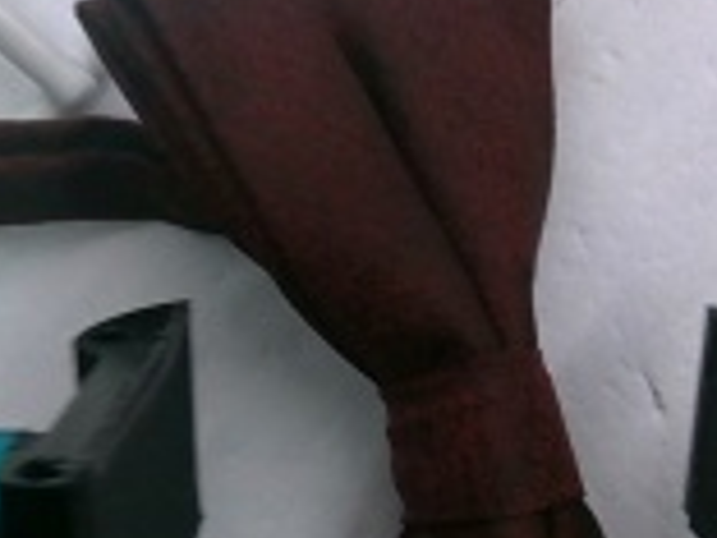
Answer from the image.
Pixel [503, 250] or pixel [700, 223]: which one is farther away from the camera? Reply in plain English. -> Pixel [700, 223] is further.
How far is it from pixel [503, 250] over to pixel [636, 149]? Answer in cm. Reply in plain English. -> About 3.4 centimetres apart.
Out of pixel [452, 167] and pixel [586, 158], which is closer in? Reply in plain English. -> Pixel [452, 167], it seems.
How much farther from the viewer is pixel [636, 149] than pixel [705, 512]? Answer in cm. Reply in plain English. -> It's 3.3 centimetres deeper.
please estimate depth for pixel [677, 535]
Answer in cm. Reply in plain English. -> The depth is 11.8 centimetres.
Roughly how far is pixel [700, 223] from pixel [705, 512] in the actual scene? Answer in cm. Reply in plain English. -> It's about 4.3 centimetres.
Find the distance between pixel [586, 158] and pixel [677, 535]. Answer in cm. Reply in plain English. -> They're about 4.8 centimetres apart.
